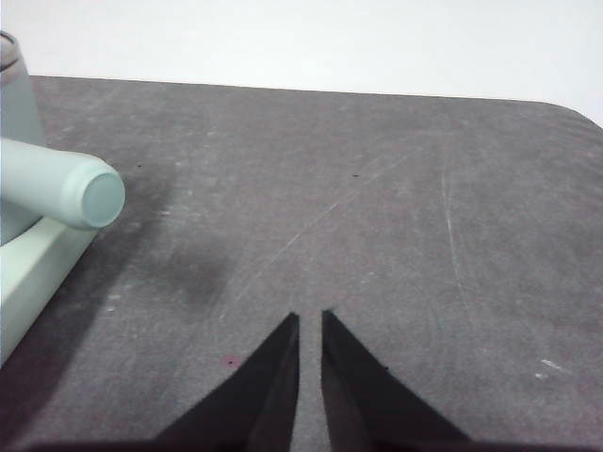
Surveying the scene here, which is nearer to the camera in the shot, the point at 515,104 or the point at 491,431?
the point at 491,431

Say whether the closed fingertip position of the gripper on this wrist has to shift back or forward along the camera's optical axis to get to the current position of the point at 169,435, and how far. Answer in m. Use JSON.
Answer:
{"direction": "back", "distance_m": 0.055}

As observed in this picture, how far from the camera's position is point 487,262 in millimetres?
342

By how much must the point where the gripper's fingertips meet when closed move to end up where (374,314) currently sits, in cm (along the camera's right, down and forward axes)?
(4.3, 3.1, 16.4)

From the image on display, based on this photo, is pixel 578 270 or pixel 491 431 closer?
pixel 491 431

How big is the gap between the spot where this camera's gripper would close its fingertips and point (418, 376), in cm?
15.3

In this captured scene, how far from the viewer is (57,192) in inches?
6.93

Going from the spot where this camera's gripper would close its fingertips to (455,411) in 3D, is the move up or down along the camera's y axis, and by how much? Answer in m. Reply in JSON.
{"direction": "down", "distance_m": 0.072}

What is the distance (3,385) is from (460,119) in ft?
1.963

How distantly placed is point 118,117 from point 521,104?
0.614 metres

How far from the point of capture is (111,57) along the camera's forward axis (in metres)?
0.661

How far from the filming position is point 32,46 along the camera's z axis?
65.0cm

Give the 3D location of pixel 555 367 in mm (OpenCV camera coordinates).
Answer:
(150, 87, 260)

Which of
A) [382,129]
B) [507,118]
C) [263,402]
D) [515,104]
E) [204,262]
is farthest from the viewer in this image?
[515,104]

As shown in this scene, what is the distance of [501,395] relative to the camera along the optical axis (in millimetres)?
242

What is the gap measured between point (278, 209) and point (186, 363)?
176mm

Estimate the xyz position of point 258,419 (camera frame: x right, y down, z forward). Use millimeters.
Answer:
(-8, 33, 71)

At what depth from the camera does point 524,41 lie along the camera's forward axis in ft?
2.122

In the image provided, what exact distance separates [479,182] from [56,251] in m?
0.395

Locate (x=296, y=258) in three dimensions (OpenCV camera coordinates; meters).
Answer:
(-0.010, 0.027, 0.332)

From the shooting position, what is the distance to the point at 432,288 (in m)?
0.312

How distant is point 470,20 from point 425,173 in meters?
0.316

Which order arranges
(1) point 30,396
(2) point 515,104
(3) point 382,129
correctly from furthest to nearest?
(2) point 515,104 > (3) point 382,129 > (1) point 30,396

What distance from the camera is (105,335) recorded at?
259 mm

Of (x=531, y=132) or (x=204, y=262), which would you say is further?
(x=531, y=132)

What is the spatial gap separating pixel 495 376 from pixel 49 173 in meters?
0.256

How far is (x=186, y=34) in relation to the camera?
64.3cm
